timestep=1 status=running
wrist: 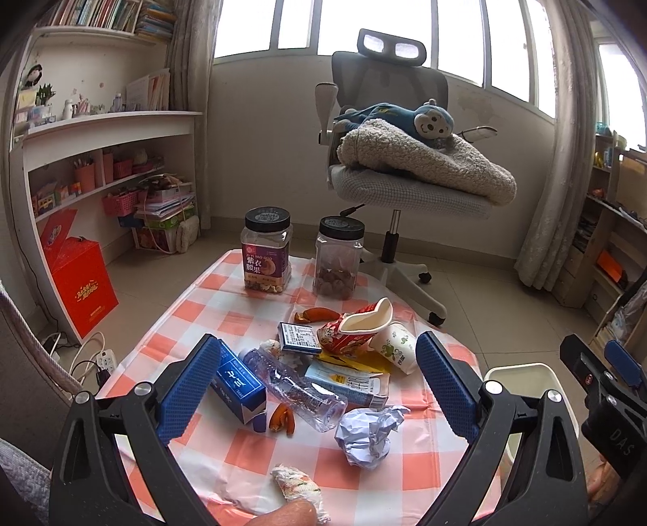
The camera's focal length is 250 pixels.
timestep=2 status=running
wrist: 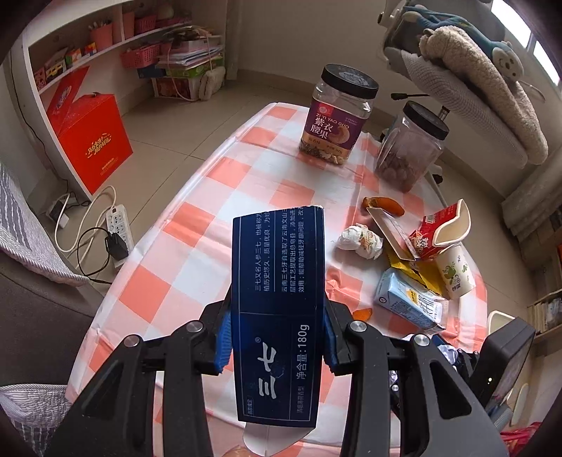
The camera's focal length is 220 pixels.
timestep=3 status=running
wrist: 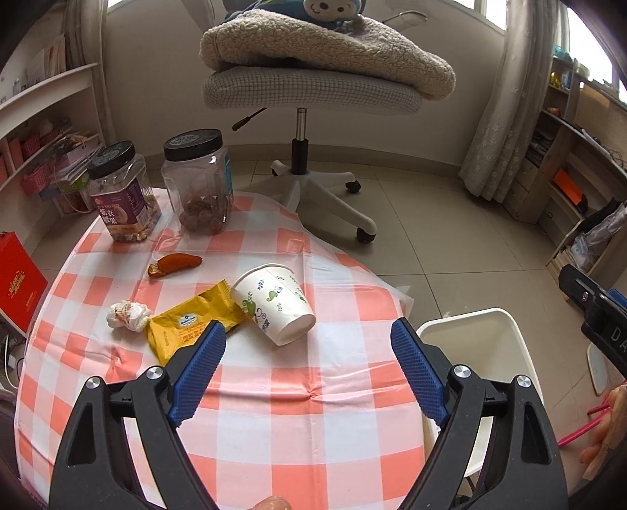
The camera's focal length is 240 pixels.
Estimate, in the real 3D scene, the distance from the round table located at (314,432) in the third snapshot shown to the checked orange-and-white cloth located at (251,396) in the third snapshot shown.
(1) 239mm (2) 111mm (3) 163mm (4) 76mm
4
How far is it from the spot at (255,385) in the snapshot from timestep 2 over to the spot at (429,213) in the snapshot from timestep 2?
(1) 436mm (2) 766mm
1
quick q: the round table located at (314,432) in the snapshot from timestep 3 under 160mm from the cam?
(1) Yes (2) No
2
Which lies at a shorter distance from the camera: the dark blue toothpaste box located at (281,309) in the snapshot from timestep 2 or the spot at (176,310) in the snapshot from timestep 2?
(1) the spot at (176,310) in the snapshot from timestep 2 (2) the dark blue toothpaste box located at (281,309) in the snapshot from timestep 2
2
